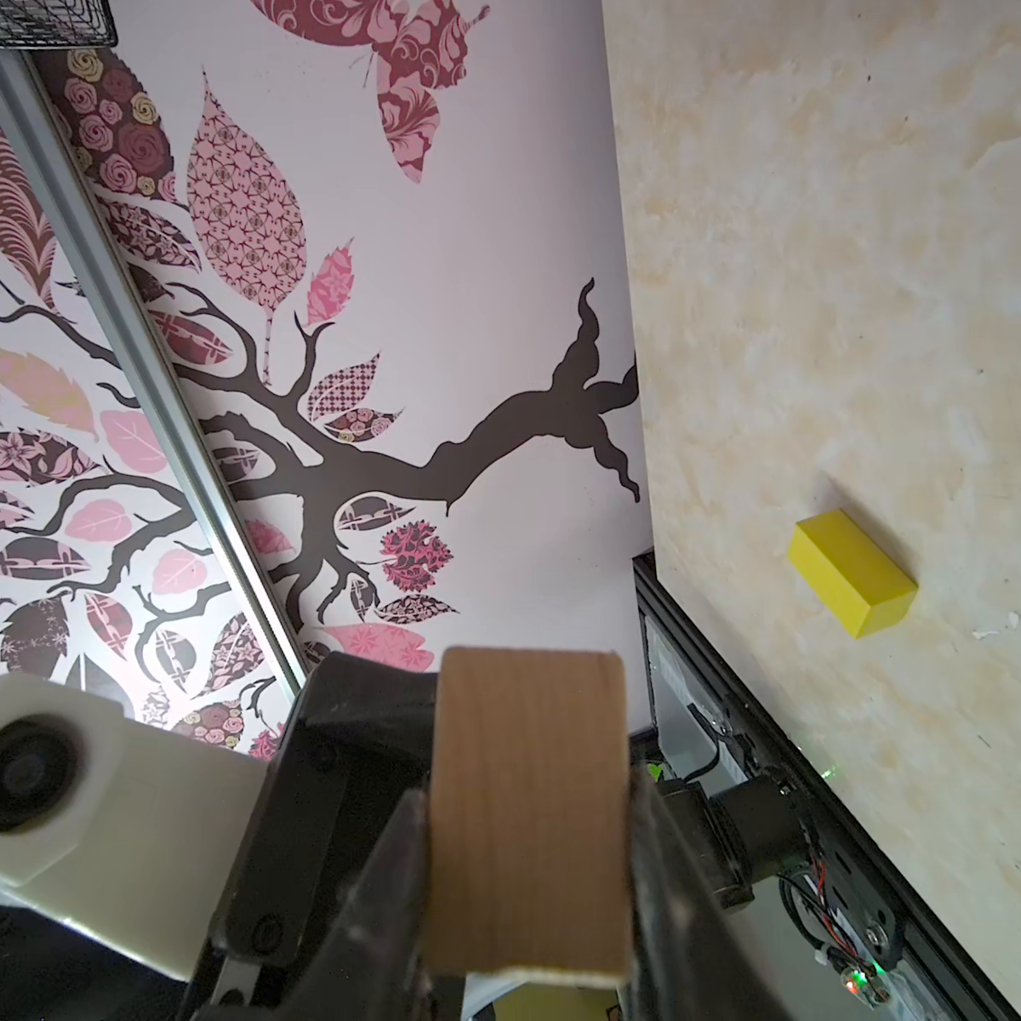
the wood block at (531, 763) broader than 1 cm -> yes
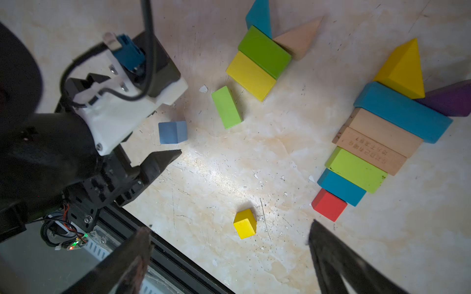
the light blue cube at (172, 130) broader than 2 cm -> yes
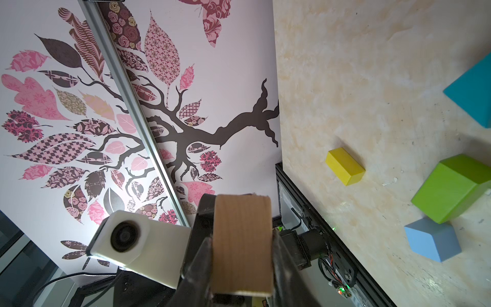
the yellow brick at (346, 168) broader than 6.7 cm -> no
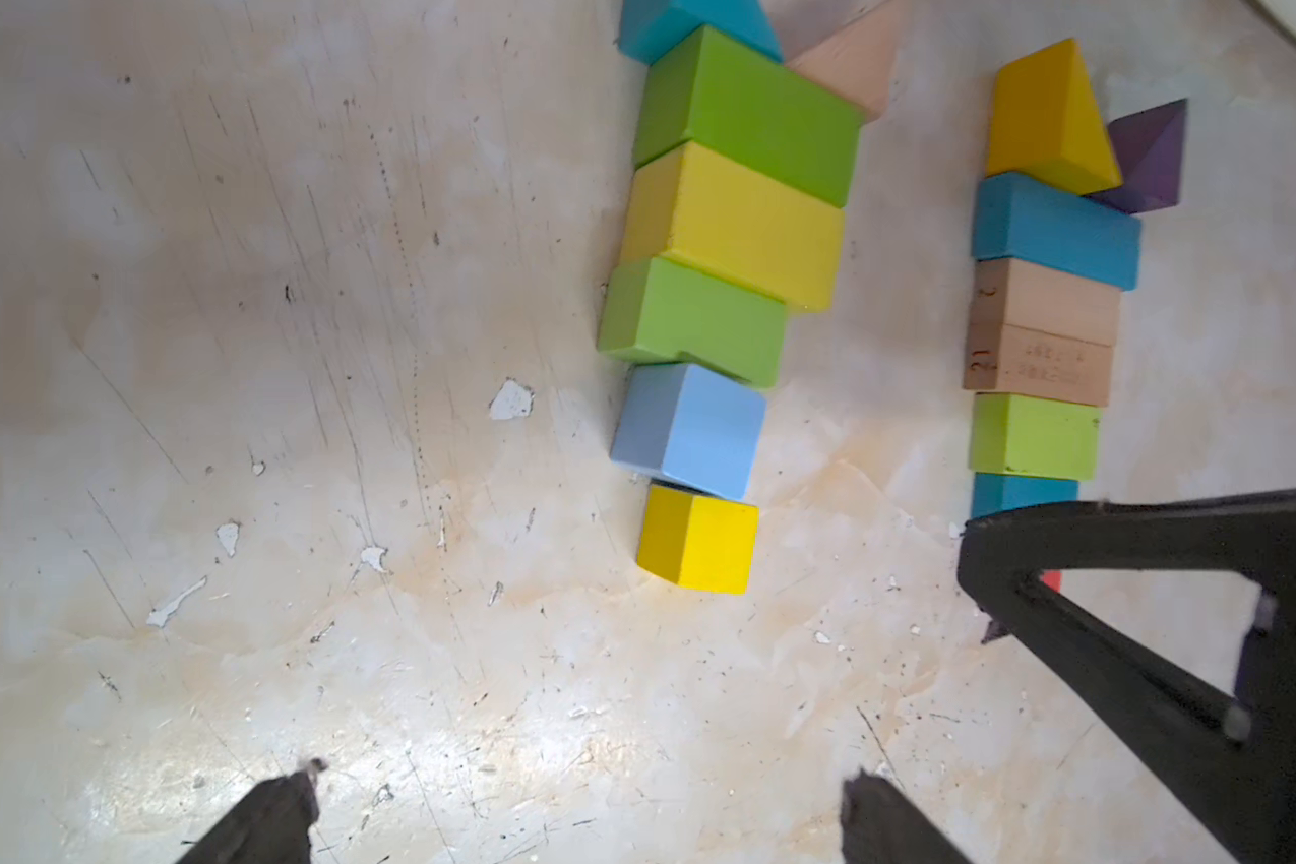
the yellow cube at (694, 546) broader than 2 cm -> yes
